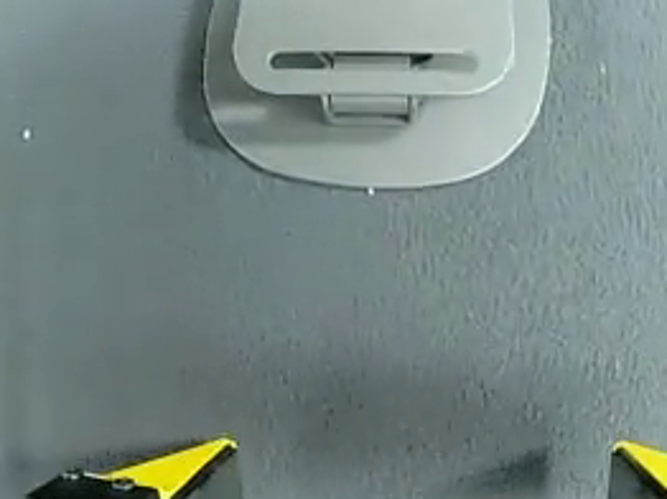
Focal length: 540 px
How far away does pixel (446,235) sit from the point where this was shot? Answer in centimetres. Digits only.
11.7
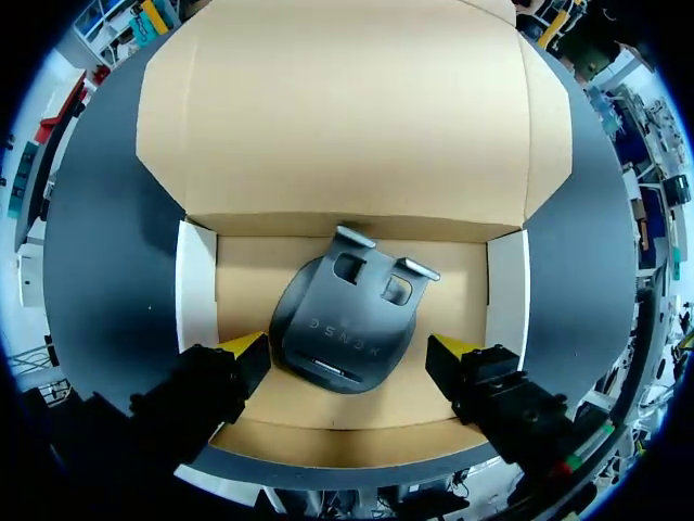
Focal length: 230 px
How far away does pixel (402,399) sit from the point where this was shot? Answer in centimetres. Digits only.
12.9
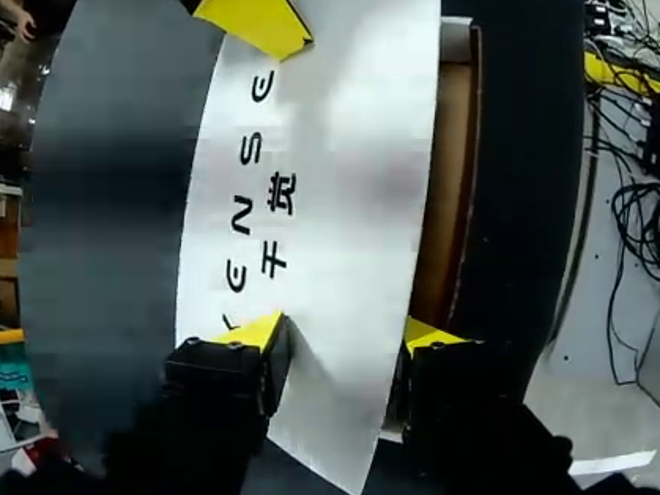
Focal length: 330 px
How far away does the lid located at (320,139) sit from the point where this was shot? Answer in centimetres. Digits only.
10.8
